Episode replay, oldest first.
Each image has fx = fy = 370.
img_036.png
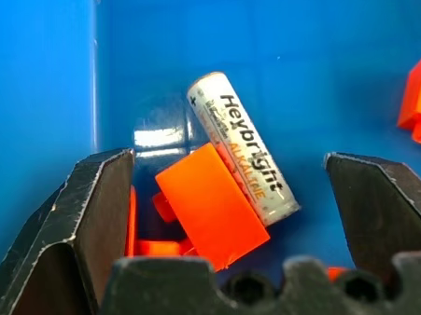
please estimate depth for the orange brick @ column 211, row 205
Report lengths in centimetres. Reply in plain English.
The orange brick @ column 211, row 205 is at a depth of 11 centimetres.
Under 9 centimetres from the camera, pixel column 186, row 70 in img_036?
no
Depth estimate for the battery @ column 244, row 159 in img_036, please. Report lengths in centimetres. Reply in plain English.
From where the picture was taken, the battery @ column 244, row 159 in img_036 is about 12 centimetres away.
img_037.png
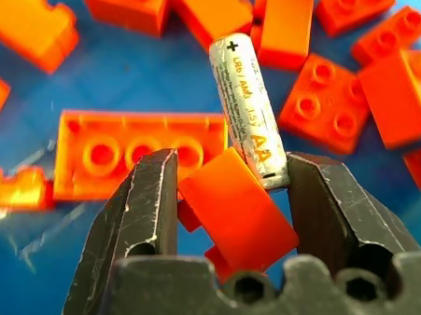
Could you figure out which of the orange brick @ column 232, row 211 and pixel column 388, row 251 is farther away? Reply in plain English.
Of the orange brick @ column 232, row 211 and pixel column 388, row 251, the more distant from the viewpoint is the orange brick @ column 232, row 211.
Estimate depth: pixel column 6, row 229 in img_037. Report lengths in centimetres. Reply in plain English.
Pixel column 6, row 229 in img_037 sits 13 centimetres from the camera.
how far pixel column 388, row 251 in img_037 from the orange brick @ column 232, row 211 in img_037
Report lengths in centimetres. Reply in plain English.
The distance of pixel column 388, row 251 in img_037 from the orange brick @ column 232, row 211 in img_037 is about 4 centimetres.
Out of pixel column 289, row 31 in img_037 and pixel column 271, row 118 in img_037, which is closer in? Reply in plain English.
Between pixel column 289, row 31 in img_037 and pixel column 271, row 118 in img_037, the one closer to the camera is pixel column 271, row 118 in img_037.
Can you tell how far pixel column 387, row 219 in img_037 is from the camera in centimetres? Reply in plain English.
The photo places pixel column 387, row 219 in img_037 at a depth of 7 centimetres.
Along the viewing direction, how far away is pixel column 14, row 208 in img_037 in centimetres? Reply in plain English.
Pixel column 14, row 208 in img_037 sits 12 centimetres from the camera.
